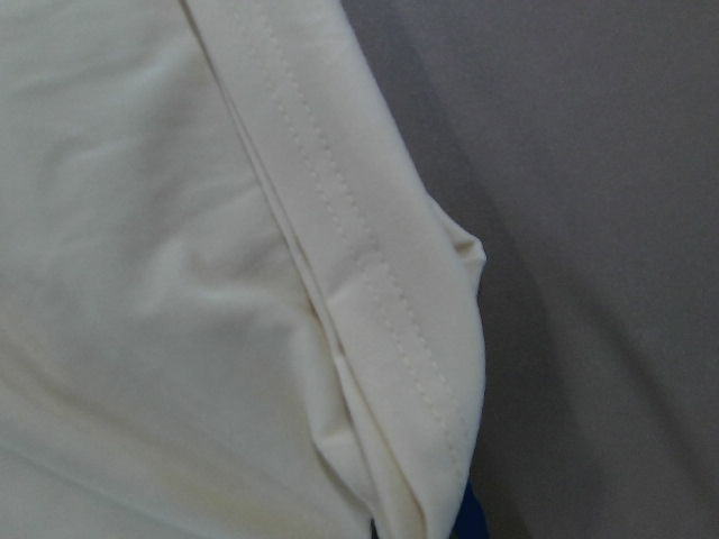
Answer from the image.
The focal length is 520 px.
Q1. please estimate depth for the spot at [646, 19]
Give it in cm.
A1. 14.9 centimeters

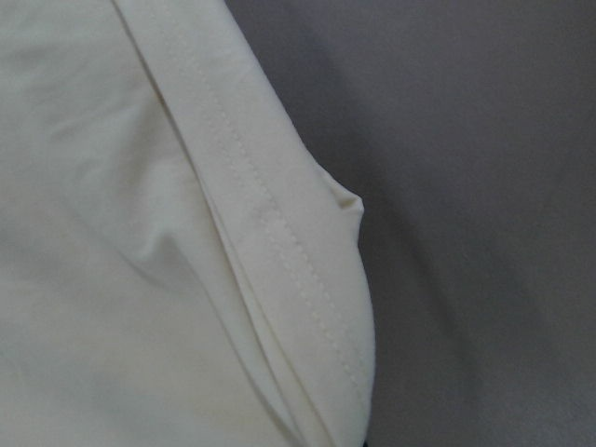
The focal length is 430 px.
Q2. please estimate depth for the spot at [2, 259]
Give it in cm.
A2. 19.6 centimeters

